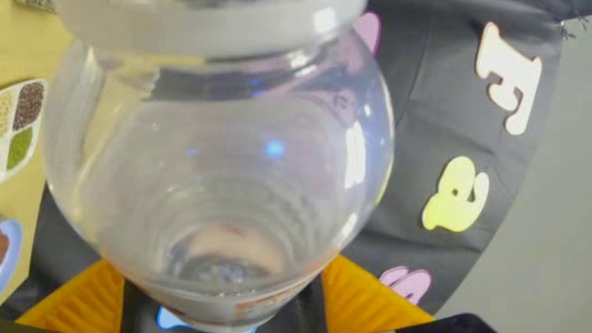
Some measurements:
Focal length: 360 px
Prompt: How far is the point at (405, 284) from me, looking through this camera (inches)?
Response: 36.9

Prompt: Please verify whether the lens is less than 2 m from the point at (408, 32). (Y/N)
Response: Y

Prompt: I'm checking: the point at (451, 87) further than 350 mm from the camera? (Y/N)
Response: Y

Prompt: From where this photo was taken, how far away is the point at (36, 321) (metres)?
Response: 0.073

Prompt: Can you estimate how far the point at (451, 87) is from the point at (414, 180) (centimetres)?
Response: 28.8

